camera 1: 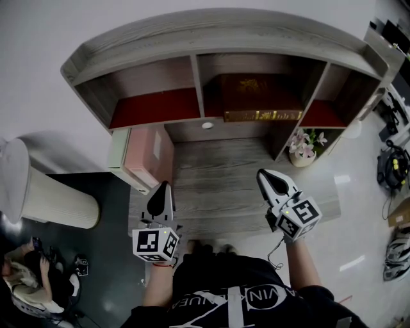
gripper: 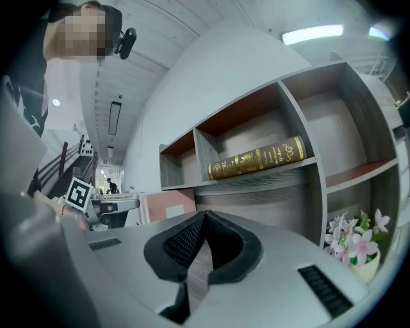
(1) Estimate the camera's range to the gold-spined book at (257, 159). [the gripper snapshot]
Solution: approximately 7.1 in
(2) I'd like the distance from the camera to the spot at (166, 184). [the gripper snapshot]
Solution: approximately 20.5 in
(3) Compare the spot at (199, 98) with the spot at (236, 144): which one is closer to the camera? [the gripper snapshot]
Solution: the spot at (236, 144)
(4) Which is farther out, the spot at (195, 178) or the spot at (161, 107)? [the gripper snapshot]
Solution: the spot at (161, 107)
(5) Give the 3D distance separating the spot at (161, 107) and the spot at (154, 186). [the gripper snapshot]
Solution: approximately 35.3 in
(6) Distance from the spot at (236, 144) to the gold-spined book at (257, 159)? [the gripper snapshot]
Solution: approximately 8.2 in
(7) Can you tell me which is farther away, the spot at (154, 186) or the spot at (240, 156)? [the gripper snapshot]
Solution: the spot at (154, 186)
